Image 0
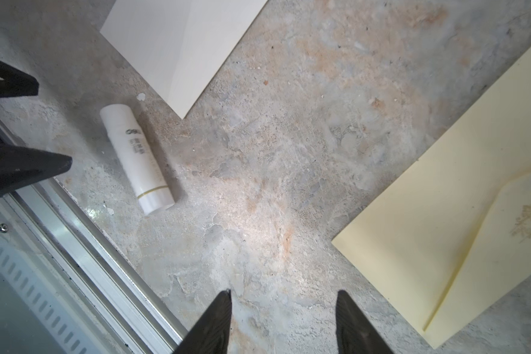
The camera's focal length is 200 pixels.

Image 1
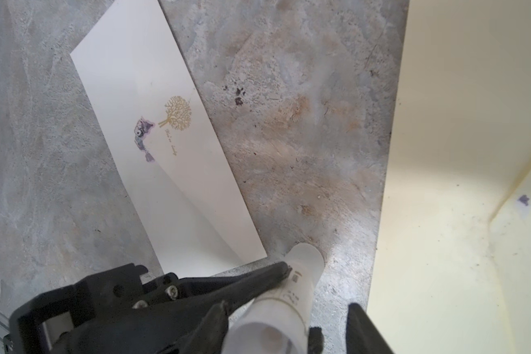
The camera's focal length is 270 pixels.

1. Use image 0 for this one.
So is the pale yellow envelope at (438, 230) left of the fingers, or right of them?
right
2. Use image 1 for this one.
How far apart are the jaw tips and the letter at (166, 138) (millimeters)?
170
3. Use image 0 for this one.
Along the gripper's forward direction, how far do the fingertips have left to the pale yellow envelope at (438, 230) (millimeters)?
57
